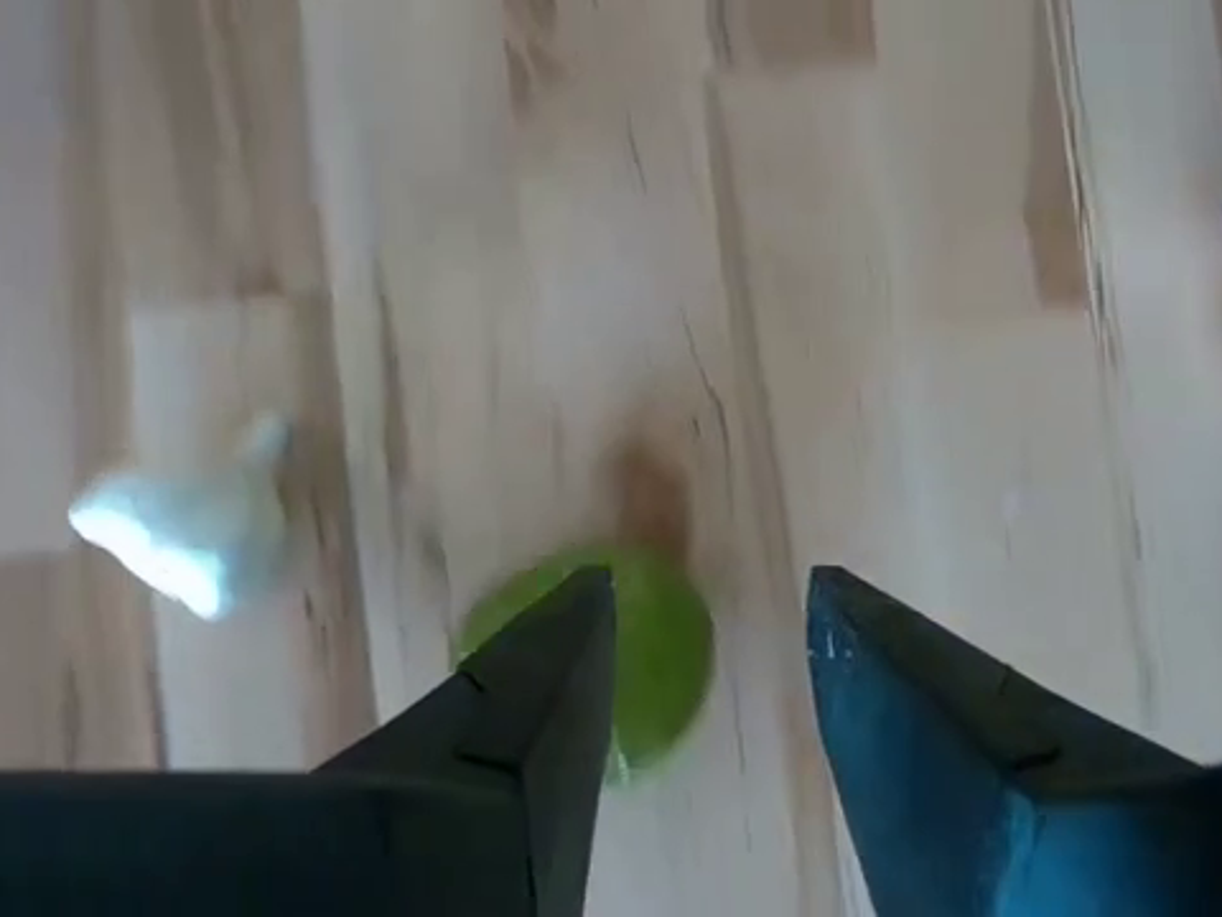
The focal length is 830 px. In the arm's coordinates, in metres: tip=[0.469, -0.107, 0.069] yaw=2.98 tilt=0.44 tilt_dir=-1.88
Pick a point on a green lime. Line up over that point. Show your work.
Green lime: pixel (665, 622)
Where the gripper would land: (671, 580)
Offset right in the picture ~ -0.002 m
Offset up in the picture ~ -0.009 m
Picture right, in the arm's axes = (cos(yaw), sin(yaw)) = (cos(2.98), sin(2.98)) = (-0.987, 0.161)
Picture up, in the arm's axes = (-sin(yaw), cos(yaw)) = (-0.161, -0.987)
Move = offset right * picture right + offset up * picture up = -0.002 * (-0.987, 0.161) + (-0.009) * (-0.161, -0.987) = (0.003, 0.009) m
Target = tip + move = (0.469, -0.107) + (0.003, 0.009) = (0.472, -0.098) m
Length of the move = sqrt(0.003**2 + 0.009**2) = 0.009 m
Lined up to begin with (within 0.02 m)? 0.009 < 0.02, so yes
